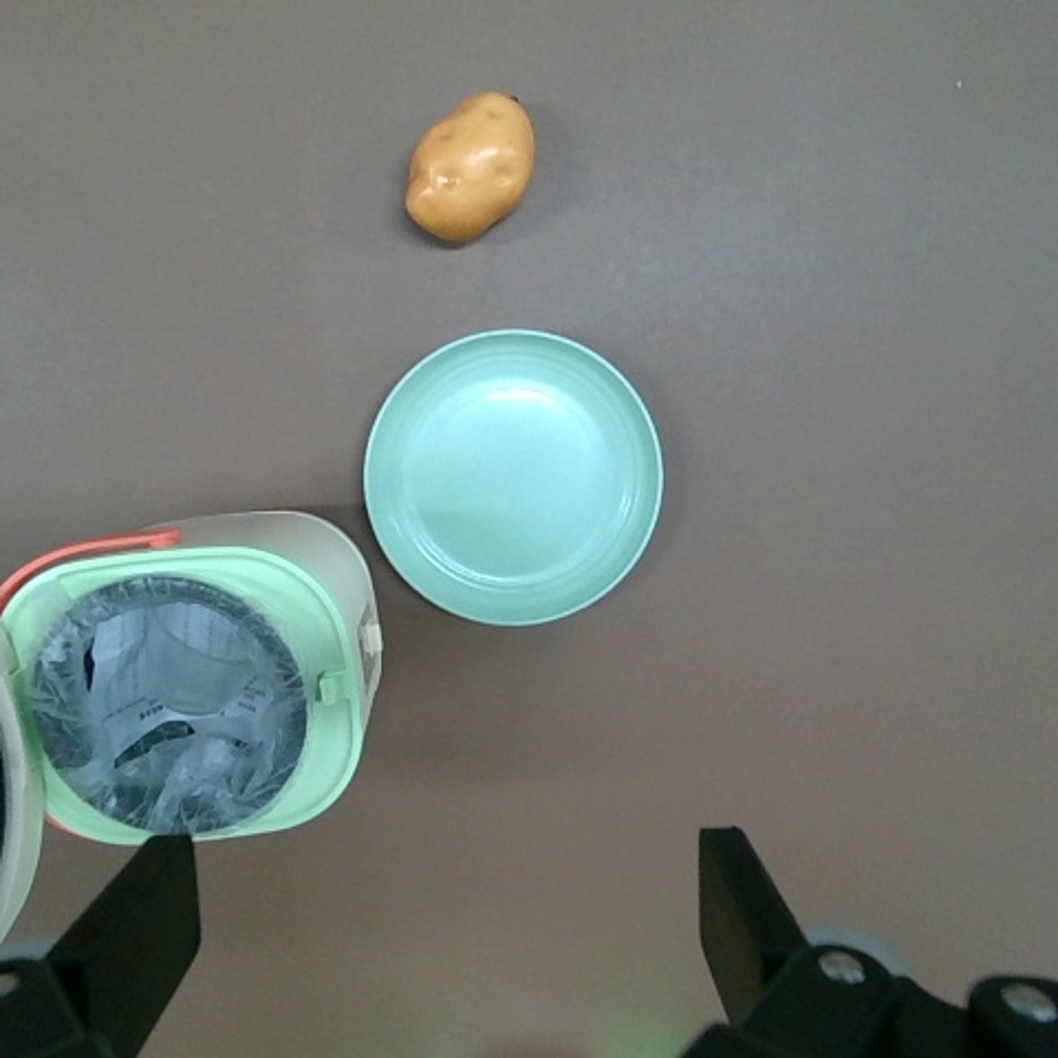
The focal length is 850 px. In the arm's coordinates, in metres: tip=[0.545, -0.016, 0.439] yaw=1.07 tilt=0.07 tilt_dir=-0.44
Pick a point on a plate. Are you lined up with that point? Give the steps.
Plate: at (512, 468)
Where the gripper would land: (495, 478)
Gap right in the picture: about 0.012 m
Gap up in the picture: about 0.007 m
Picture right, in the arm's axes = (cos(yaw), sin(yaw)) = (cos(1.07), sin(1.07)) = (0.480, 0.877)
Picture up, in the arm's axes = (-sin(yaw), cos(yaw)) = (-0.877, 0.480)
Move = gap right * picture right + gap up * picture up = 0.012 * (0.480, 0.877) + 0.007 * (-0.877, 0.480) = (0.000, 0.014) m
New position = tip + move = (0.545, -0.016) + (0.000, 0.014) = (0.545, -0.002) m
Length of the move = sqrt(0.000^2 + 0.014^2) = 0.014 m
Lined up (within 0.02 m)? 0.014 < 0.02, so yes
